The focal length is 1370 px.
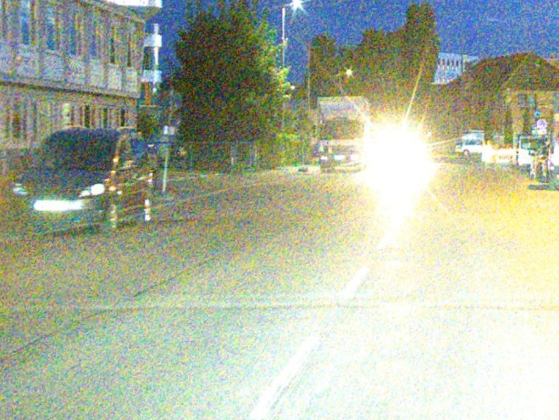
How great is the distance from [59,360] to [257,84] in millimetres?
66661

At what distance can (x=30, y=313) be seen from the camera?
12.9m

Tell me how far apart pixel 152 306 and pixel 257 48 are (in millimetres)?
63589

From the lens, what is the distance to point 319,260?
693 inches

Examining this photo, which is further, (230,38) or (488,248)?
(230,38)

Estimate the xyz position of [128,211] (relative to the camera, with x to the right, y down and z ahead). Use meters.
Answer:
(-2.76, 0.01, 26.07)

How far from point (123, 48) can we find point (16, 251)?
4232 cm

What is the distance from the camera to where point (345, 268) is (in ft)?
53.4

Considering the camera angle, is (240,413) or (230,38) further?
(230,38)

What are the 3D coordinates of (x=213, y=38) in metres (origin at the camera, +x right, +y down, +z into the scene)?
(-3.63, -9.00, 76.35)

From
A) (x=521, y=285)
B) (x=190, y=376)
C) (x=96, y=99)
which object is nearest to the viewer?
(x=190, y=376)

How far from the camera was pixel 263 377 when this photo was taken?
8.96 metres

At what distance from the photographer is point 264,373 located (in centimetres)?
898

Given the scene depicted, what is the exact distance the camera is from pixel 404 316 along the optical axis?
39.1 feet

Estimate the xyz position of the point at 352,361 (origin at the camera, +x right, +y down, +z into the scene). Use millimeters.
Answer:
(508, 989, 9510)

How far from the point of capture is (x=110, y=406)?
26.8 feet

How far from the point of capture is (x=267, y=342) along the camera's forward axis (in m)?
10.5

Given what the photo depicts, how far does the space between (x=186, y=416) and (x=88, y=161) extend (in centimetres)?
1994

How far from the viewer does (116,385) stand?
881 cm

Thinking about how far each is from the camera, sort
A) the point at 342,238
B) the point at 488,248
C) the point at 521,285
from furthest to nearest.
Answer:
1. the point at 342,238
2. the point at 488,248
3. the point at 521,285

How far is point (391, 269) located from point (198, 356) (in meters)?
6.61

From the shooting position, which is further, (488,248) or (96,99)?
(96,99)

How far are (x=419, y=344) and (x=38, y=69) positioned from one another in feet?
136
